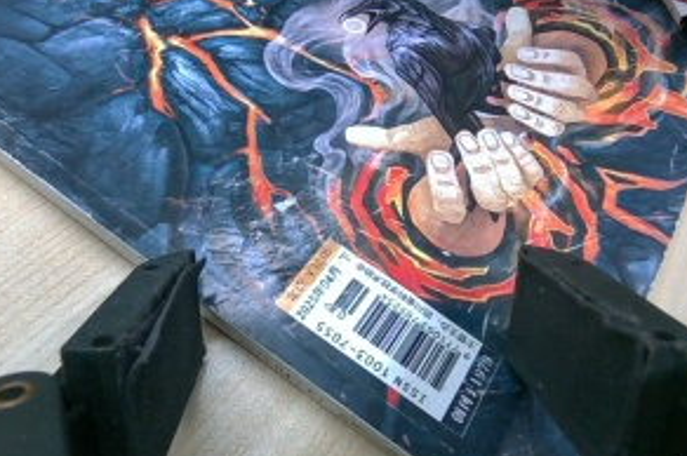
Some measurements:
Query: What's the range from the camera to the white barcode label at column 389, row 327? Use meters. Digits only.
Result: 0.096
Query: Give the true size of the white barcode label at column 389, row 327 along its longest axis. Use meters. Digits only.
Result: 0.036
